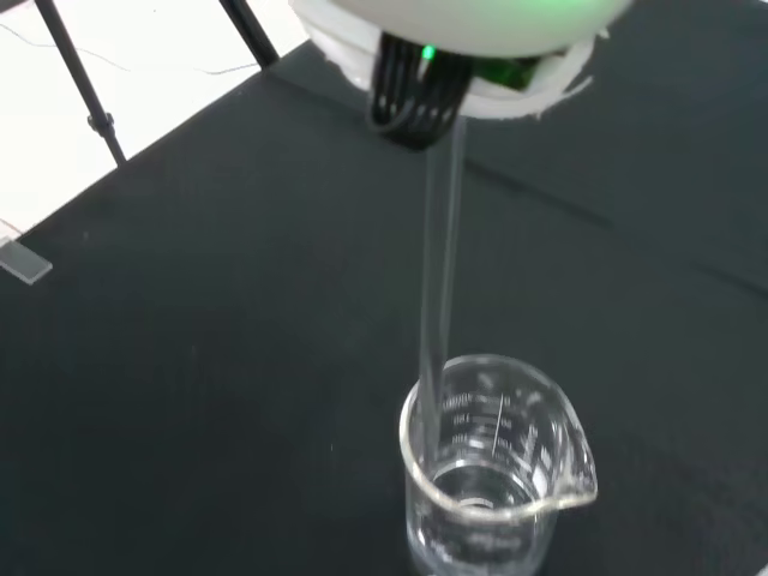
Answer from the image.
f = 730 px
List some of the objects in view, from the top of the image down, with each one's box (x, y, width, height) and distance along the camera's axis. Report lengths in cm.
- black tripod: [36, 0, 242, 166]; 62.2 cm
- clear glass beaker: [400, 355, 198, 221]; 33.1 cm

